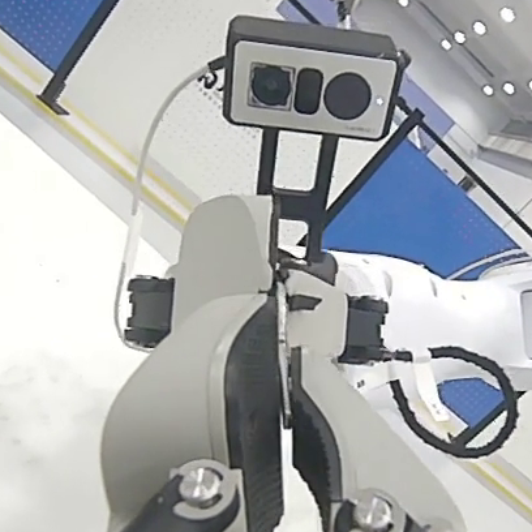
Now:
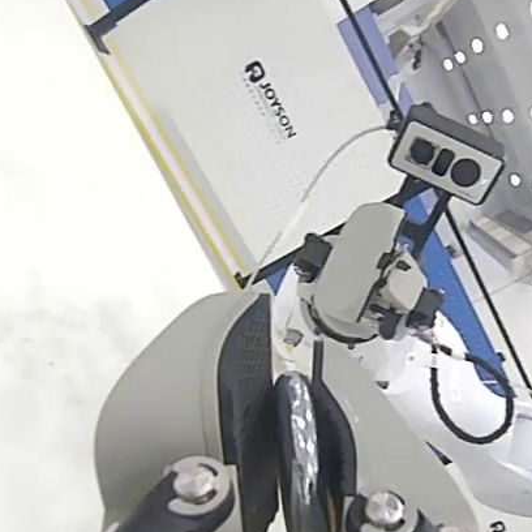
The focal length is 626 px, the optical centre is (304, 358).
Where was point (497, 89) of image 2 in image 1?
[459, 6]
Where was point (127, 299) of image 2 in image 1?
[82, 340]
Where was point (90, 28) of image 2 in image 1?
[41, 96]
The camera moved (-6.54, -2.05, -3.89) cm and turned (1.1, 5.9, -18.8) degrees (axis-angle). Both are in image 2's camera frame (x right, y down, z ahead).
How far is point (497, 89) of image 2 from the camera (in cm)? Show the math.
Match in image 1: (459, 6)
Lens distortion: too large to triangulate
Depth by eye ≈ 661.9 cm
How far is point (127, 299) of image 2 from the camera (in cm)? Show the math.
Match in image 1: (82, 340)
Lens distortion: small
With the camera's turn undone = (82, 340) rotated by (-1.1, -5.9, 18.8) degrees = (25, 267)
Parallax in x = 25 - 127 = -102 px
Pixels from centre = 25 - 304 = -279 px
Depth = (focal length × move right - pixels from centre × move ahead) / parallax = (626 × (-6.54) - (-279) × (-3.89)) / (-102) = (-4094.04 - 1085.31) / (-102) = -5179.35 / (-102) = 50.8 cm
